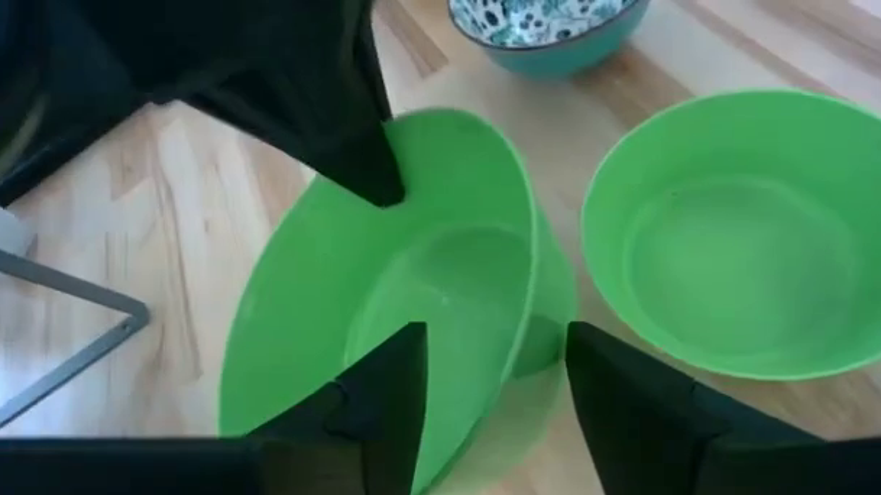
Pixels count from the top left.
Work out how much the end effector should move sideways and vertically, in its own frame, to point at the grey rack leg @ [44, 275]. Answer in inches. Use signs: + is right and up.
(-10.1, -1.8)
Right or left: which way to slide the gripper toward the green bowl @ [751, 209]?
right
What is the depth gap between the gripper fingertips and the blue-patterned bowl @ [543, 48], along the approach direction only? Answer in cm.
15.5
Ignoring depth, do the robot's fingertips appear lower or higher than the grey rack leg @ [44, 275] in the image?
Lower
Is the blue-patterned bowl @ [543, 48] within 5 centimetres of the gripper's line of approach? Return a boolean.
False
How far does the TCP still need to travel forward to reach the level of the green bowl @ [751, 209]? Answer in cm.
11.3
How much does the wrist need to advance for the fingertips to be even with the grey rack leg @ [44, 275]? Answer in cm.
15.9
